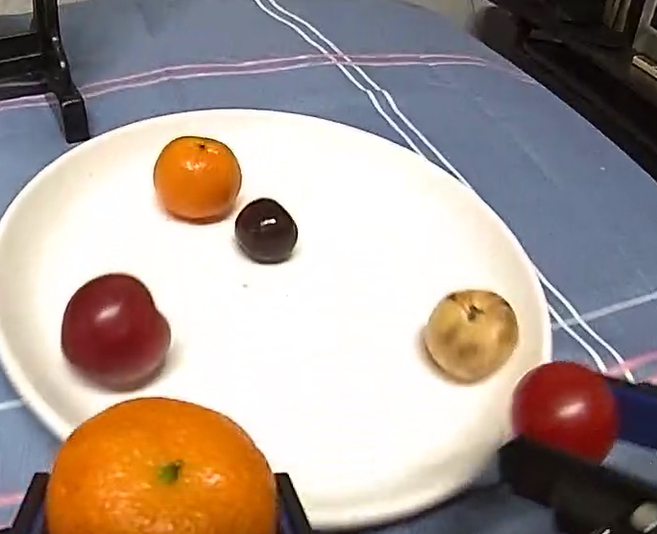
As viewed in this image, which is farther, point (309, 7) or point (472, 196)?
point (309, 7)

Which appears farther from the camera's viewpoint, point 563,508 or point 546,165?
point 546,165

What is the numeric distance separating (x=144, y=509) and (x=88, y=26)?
51.4 cm

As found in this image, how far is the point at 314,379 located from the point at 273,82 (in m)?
0.265

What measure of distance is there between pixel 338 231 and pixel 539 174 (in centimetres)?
17.9

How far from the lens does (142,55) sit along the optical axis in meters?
0.446

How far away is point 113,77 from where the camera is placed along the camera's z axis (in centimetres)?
41.6

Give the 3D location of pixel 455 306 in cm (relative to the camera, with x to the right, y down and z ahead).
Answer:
(5.5, 1.6, 25.1)

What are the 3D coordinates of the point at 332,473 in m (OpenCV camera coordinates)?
(0.004, 0.076, 0.212)

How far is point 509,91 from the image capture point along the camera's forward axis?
49.7 cm

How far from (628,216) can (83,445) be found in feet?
1.334

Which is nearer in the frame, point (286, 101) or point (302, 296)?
point (302, 296)

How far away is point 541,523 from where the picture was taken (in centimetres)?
21.5

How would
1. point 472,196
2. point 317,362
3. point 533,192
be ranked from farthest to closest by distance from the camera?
1. point 533,192
2. point 472,196
3. point 317,362

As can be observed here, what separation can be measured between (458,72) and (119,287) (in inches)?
15.68

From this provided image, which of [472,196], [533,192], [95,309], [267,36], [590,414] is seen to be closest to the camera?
[590,414]

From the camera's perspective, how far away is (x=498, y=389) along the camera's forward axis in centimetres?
24.3

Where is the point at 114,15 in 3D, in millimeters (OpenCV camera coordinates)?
(-189, -248, 507)

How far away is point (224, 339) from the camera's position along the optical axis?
0.818ft

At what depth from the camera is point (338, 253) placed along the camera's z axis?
30.4 centimetres

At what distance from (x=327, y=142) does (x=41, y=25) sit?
8.58 inches

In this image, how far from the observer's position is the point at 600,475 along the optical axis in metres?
0.124

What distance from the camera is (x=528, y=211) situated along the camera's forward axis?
367 mm
